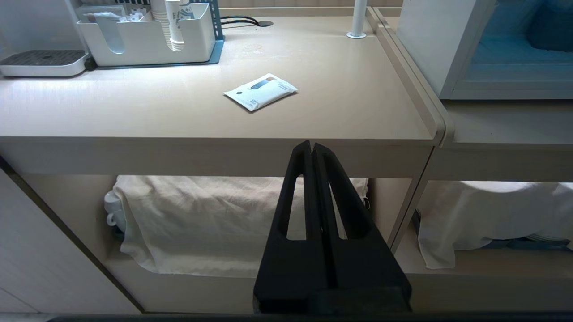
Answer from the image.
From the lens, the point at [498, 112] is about 55 centimetres away.
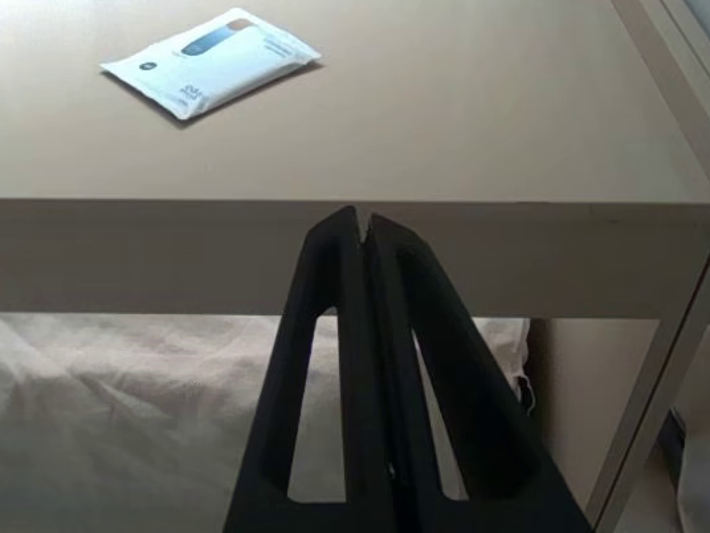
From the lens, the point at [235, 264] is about 53 centimetres away.
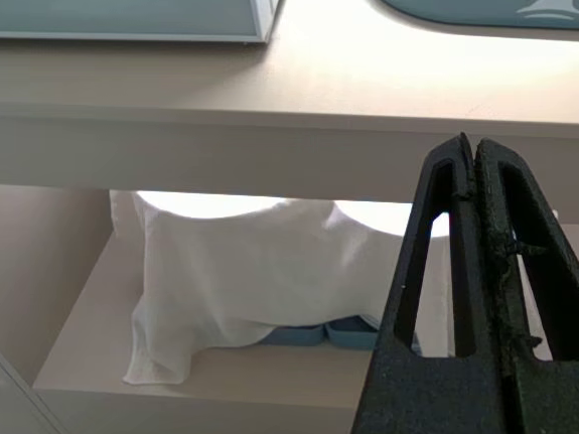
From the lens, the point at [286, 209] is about 78 centimetres away.
